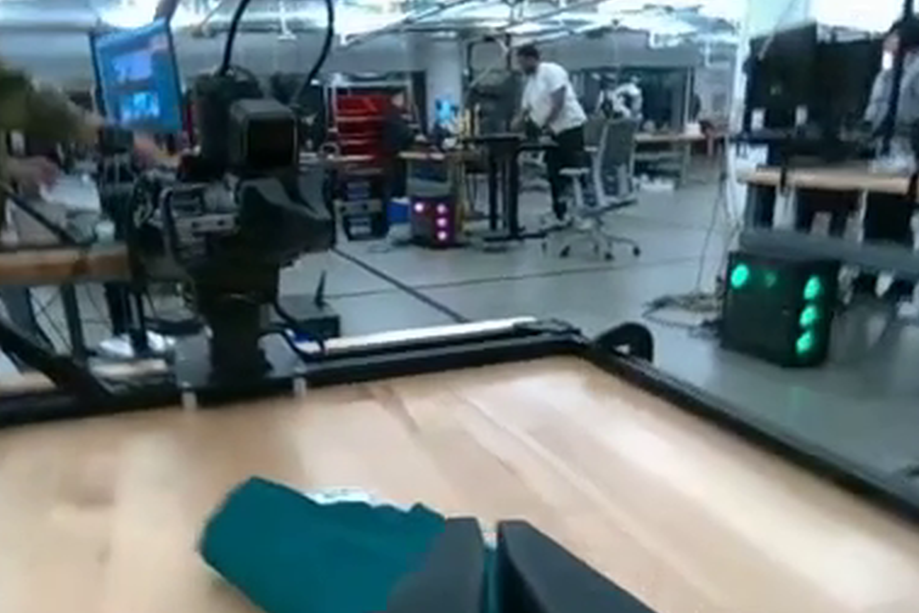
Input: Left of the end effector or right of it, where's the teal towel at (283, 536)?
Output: left
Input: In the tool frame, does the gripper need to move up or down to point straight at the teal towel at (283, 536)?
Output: down
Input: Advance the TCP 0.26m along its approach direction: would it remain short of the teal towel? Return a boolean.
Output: true
